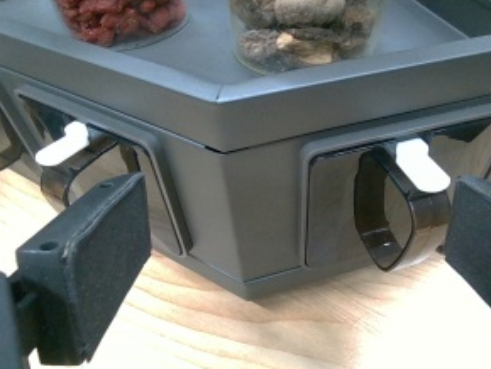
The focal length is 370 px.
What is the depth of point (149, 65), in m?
0.124
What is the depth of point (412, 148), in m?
0.137
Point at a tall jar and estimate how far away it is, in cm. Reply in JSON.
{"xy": [307, 5], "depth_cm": 12.7}
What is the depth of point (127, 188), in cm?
8.4
